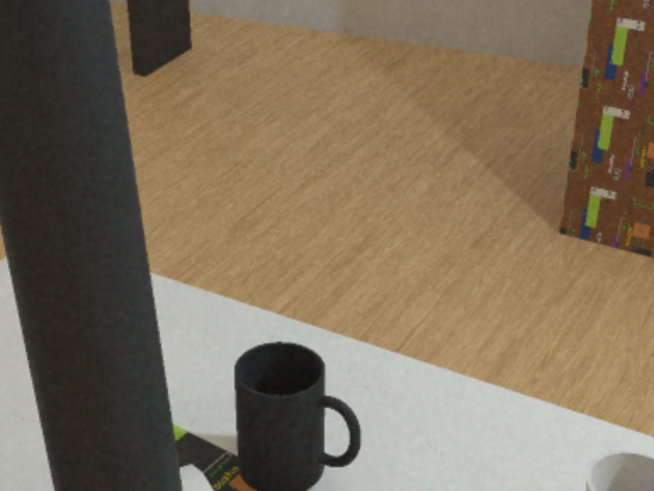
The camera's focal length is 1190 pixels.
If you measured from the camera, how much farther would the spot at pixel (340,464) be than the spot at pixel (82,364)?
Around 34.8 cm, I think.
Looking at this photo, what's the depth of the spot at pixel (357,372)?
114.6 cm or so.
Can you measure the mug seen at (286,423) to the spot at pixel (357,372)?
approx 19.9 cm
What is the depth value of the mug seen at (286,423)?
I'd estimate 95.7 cm.
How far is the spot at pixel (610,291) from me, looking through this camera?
I'd estimate 262.6 cm.
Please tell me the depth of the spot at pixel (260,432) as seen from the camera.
It's 96.5 cm away.
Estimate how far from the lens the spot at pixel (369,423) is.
I'd say 108.1 cm.
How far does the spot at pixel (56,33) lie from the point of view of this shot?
It's about 57.9 cm away.
